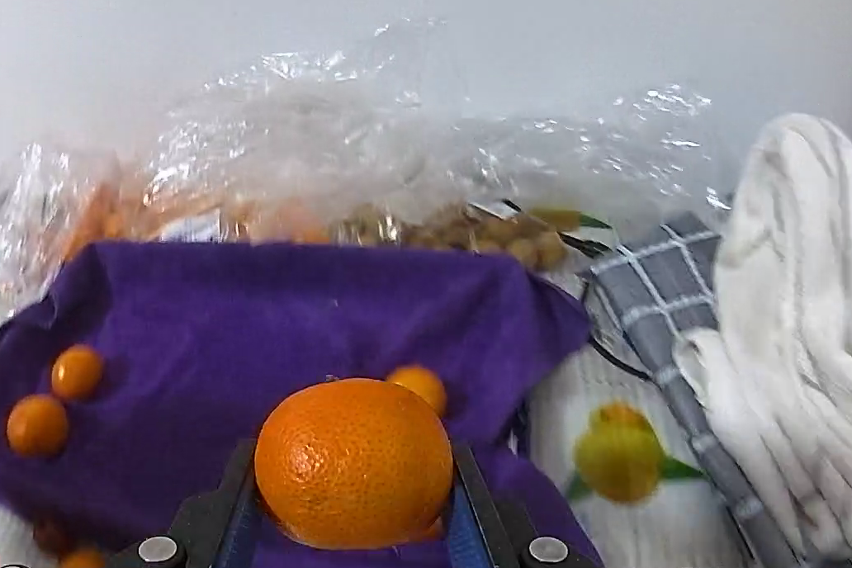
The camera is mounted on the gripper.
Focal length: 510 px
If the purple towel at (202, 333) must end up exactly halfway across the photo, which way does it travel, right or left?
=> right
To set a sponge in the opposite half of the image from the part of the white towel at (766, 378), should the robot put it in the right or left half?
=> left
